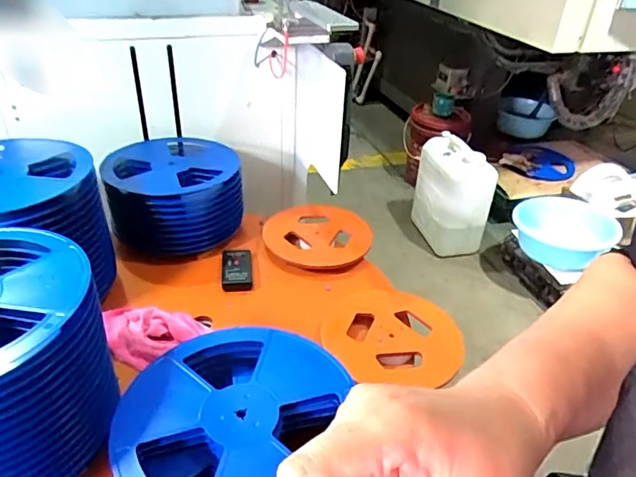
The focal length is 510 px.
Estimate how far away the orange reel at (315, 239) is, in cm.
127.9
